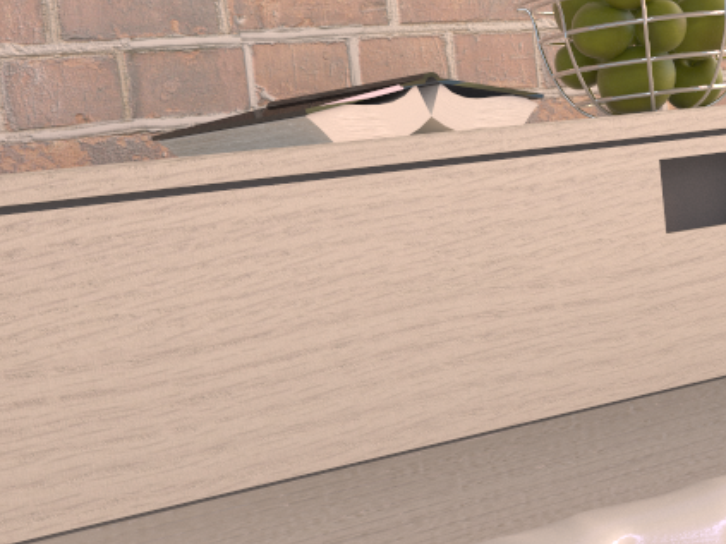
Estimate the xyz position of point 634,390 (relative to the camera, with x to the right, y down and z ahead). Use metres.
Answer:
(0.15, 0.07, 0.86)

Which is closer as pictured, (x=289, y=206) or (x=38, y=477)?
(x=38, y=477)

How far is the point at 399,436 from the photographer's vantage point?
0.77 meters

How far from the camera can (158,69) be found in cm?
121

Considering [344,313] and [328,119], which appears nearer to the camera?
[344,313]

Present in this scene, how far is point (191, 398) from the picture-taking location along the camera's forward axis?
0.71 m

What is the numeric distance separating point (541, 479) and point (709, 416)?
163 mm

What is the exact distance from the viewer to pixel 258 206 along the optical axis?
731mm

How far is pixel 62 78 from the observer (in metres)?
1.16

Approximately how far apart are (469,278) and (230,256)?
14 centimetres

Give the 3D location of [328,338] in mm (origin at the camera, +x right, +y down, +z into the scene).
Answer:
(-17, 33, 751)

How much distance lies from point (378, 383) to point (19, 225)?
203 mm

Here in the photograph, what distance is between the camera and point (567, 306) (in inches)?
33.0

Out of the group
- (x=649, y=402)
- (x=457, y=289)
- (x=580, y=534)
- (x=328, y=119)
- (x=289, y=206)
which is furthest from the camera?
(x=649, y=402)

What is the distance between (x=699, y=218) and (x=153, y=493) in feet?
1.34

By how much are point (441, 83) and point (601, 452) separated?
287mm

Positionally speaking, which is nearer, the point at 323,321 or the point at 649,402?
the point at 323,321

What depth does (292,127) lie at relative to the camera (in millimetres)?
871

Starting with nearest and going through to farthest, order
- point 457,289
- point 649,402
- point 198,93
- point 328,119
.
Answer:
point 457,289 → point 328,119 → point 649,402 → point 198,93

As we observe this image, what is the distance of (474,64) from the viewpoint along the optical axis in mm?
1383

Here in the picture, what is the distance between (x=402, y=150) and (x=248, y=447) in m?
0.17

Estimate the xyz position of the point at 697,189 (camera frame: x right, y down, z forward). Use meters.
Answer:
(0.21, -0.05, 0.94)

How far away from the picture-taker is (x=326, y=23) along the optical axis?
1296 mm
